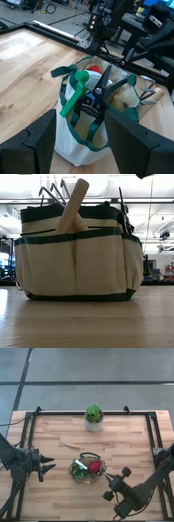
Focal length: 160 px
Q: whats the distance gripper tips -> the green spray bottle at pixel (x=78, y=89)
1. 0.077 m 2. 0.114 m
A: 2.
